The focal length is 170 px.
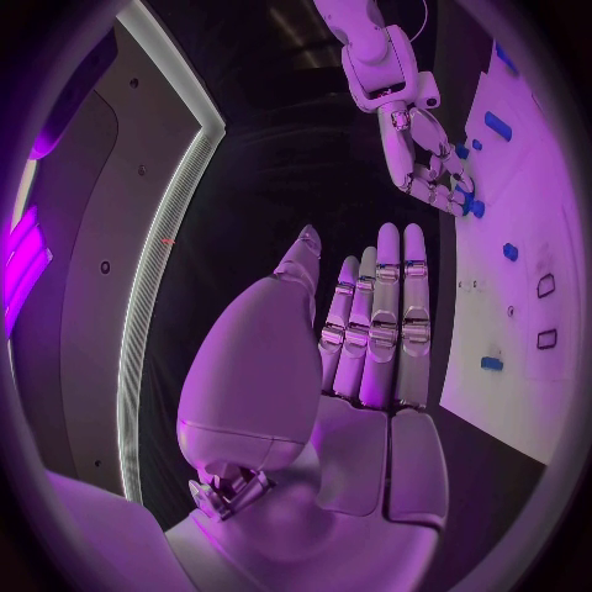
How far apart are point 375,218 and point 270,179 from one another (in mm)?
595

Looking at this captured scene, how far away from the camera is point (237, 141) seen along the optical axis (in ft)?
3.81

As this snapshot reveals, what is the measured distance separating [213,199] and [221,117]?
1044mm

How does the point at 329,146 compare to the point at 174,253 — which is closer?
the point at 329,146

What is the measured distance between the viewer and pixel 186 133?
1.09m

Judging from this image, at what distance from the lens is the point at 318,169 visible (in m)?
0.74

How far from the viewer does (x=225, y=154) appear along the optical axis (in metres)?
1.18

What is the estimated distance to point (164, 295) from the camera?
100.2 centimetres

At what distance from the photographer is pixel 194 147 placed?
3.817 feet

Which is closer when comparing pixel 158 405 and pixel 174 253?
pixel 158 405

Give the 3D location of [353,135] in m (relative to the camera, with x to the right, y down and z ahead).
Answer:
(0.293, -0.695, 0.717)

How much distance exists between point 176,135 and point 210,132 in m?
0.35

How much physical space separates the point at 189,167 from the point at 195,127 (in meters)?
0.38

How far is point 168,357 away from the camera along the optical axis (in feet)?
2.73

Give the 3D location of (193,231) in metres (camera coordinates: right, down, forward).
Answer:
(-0.763, -0.377, 1.038)

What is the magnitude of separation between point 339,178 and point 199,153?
141.1cm

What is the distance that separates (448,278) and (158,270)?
1621 mm

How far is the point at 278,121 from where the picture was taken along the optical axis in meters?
1.01

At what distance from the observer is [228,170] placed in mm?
1060

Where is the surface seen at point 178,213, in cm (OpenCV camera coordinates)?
(-102.5, -56.2, 114.7)

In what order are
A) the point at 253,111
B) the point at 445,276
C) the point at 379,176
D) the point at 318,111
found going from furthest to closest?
the point at 253,111, the point at 318,111, the point at 379,176, the point at 445,276

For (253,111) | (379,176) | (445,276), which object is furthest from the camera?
(253,111)

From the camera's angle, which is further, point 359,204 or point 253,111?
point 253,111
